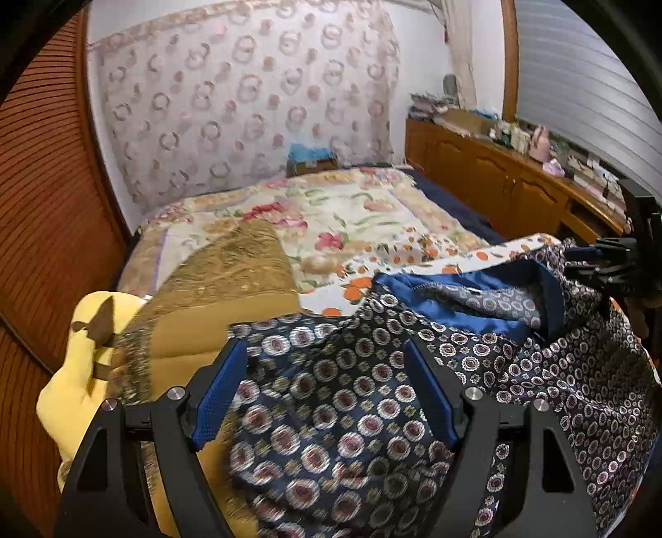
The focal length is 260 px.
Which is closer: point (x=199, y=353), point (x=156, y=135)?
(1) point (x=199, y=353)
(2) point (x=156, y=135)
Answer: 1
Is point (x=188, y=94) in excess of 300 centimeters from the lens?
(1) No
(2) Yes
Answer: 1
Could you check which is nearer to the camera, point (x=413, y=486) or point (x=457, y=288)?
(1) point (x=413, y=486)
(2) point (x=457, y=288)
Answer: 1
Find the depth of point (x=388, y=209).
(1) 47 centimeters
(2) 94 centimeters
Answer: 2
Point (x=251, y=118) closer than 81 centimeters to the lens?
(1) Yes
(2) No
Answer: 2
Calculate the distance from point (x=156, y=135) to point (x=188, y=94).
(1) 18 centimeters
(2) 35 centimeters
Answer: 2
